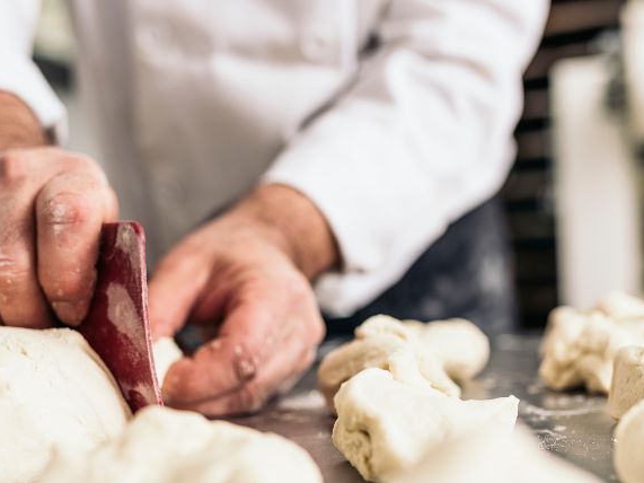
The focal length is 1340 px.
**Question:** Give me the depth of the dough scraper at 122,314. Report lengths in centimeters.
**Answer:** ~66.5 cm

